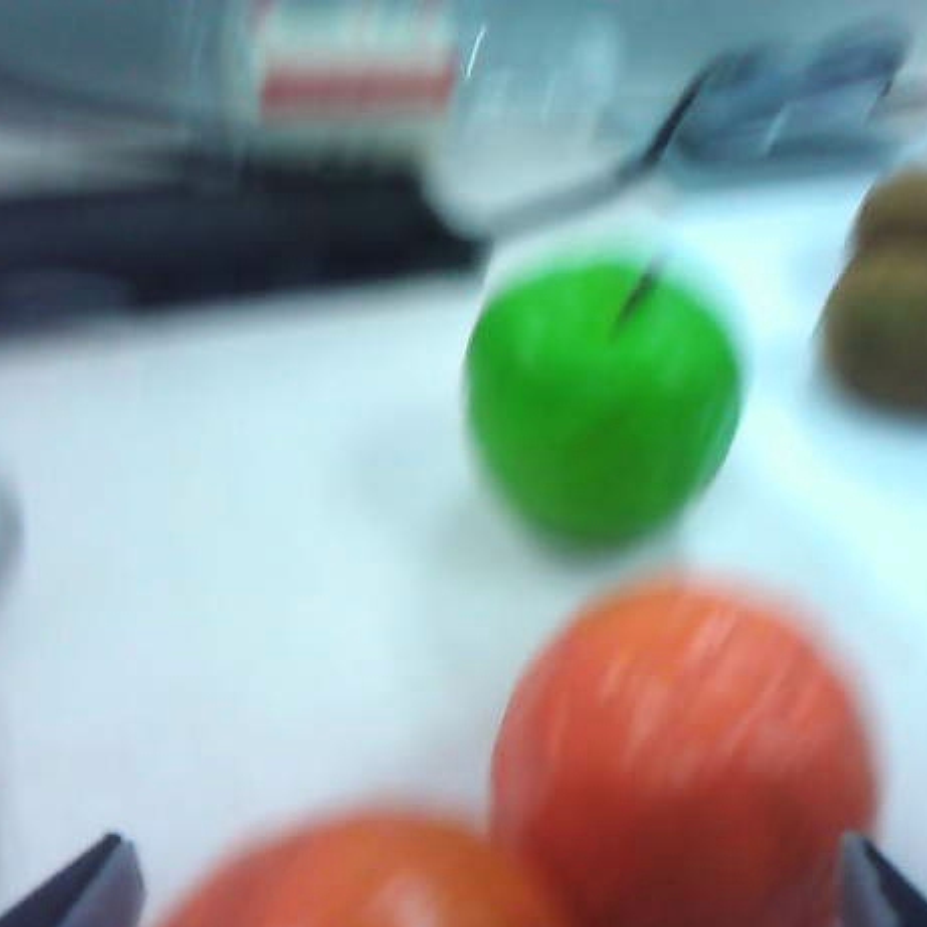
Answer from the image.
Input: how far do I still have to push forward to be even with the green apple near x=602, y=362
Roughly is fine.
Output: Approx. 15 cm.
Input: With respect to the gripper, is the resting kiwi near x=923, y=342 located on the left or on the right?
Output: Right.
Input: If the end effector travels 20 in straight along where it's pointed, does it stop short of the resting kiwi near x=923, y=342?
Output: Nope.
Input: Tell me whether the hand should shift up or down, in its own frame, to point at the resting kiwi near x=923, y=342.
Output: Down.
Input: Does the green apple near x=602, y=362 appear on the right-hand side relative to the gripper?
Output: Yep.
